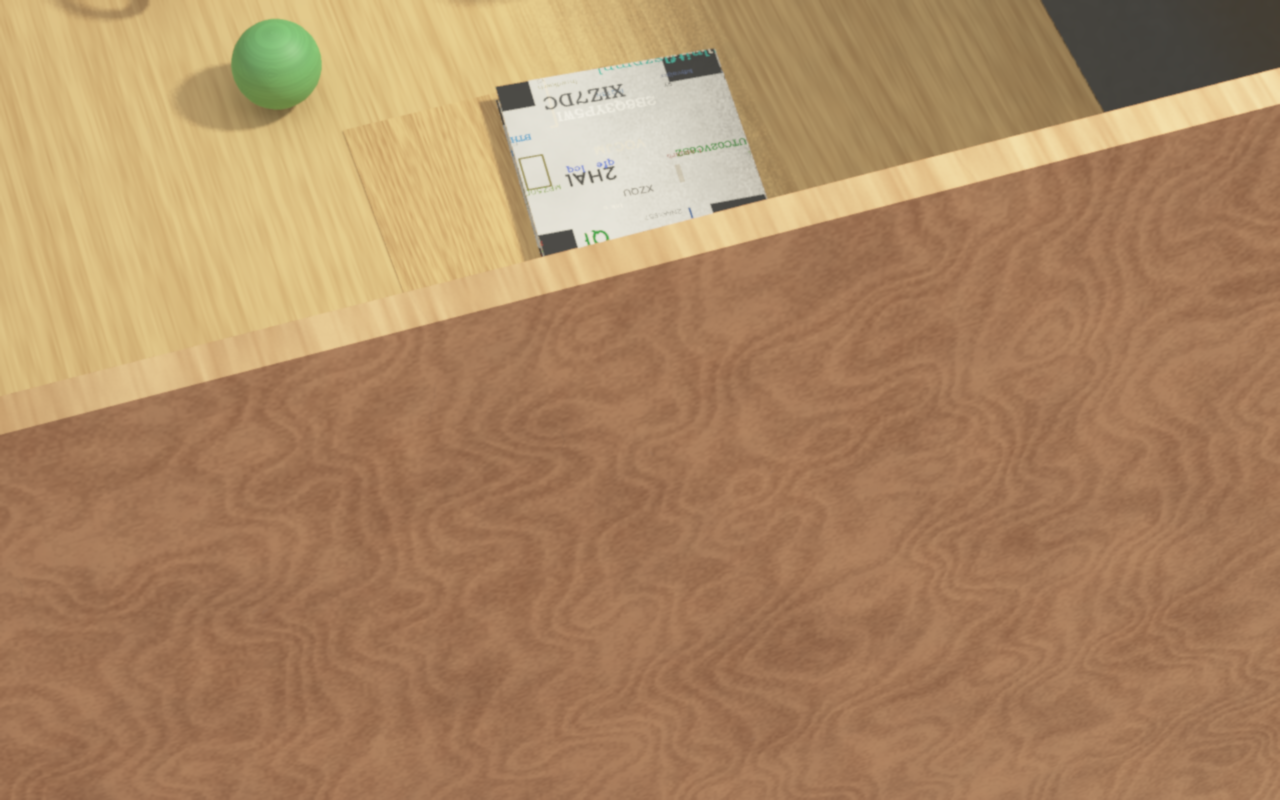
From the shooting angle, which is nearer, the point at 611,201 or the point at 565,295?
the point at 565,295

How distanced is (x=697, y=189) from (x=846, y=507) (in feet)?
1.925

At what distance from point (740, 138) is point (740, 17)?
13.0 centimetres

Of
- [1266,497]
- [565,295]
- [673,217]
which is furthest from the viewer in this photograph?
[673,217]

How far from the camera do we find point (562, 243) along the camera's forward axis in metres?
2.123

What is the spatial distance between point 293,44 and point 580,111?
0.663ft

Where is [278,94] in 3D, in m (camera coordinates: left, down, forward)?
(0.248, -0.210, 2.176)

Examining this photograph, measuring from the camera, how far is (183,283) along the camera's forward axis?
212.0cm

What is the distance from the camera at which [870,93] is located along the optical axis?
2.226 metres

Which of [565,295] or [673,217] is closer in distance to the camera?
[565,295]

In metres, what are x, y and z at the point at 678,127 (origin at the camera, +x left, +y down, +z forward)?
(-0.027, -0.188, 2.185)

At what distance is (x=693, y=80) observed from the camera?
2211 mm

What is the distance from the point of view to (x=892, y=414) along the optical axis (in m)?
1.550

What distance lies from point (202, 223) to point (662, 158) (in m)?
0.316

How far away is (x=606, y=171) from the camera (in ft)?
7.089

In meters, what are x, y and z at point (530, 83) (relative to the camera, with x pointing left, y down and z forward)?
(0.076, -0.221, 2.208)

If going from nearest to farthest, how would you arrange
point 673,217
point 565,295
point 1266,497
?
point 565,295 → point 1266,497 → point 673,217

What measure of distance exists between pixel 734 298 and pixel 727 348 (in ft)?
0.119

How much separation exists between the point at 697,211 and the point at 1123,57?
1.352ft

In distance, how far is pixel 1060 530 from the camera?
1692 millimetres

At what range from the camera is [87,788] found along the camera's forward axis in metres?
1.575

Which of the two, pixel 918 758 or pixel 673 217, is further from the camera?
pixel 673 217

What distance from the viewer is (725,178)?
215.8 centimetres
